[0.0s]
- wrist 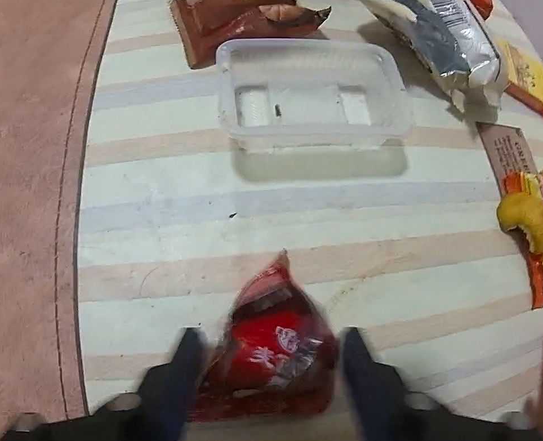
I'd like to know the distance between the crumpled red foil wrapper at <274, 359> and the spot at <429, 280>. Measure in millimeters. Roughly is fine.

Best guess: 89 millimetres.

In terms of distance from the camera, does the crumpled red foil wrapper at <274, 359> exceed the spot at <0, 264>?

No.

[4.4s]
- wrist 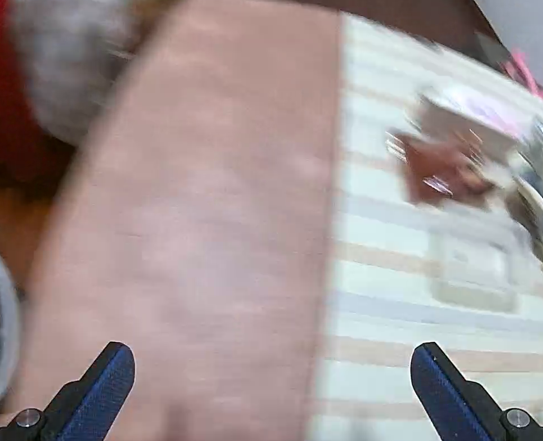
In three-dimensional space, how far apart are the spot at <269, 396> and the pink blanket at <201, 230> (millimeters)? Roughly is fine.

~111 millimetres

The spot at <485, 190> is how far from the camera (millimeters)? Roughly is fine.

244 millimetres, roughly.

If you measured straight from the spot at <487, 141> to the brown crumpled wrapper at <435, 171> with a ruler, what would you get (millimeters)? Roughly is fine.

I'd say 90 millimetres.

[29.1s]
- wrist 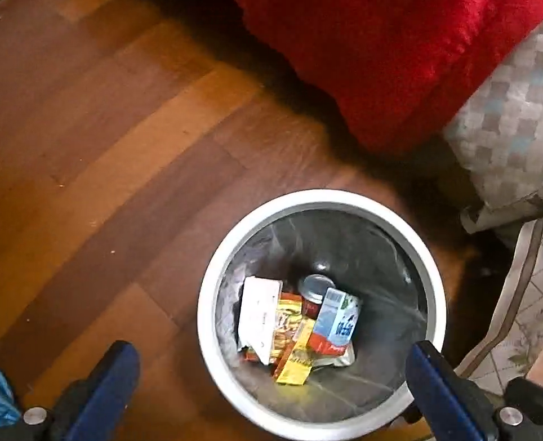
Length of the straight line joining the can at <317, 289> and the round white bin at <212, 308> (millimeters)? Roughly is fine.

About 214 millimetres apart.

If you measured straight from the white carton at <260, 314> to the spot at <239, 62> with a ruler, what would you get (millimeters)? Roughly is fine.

Estimated: 574 millimetres.

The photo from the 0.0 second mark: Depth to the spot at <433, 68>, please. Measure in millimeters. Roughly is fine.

The depth is 173 millimetres.

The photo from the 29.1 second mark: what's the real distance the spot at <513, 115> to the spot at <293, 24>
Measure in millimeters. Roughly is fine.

Just about 392 millimetres.

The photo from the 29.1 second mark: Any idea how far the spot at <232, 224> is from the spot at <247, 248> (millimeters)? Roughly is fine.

Best guess: 260 millimetres.

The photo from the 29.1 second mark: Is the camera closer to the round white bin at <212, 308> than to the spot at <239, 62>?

Yes.

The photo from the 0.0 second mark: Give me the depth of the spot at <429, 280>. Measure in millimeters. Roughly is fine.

Roughly 152 millimetres from the viewpoint.

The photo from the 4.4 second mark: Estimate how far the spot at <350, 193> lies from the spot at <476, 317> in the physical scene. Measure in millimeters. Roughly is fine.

Around 133 millimetres.

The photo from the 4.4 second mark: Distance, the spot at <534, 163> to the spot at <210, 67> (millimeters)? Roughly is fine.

About 348 millimetres apart.

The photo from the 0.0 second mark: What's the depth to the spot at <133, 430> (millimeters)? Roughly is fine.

Roughly 65 millimetres.

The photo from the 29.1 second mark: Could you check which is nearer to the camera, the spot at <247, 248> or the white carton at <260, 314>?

Closer: the spot at <247, 248>

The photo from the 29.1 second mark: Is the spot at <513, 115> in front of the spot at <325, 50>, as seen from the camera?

Yes.

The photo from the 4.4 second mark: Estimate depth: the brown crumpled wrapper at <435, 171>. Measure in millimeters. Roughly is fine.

The brown crumpled wrapper at <435, 171> sits about 244 millimetres away.

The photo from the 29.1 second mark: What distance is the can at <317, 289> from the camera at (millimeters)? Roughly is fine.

I'd say 480 millimetres.

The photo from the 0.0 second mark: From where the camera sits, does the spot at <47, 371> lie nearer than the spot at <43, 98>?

Yes.

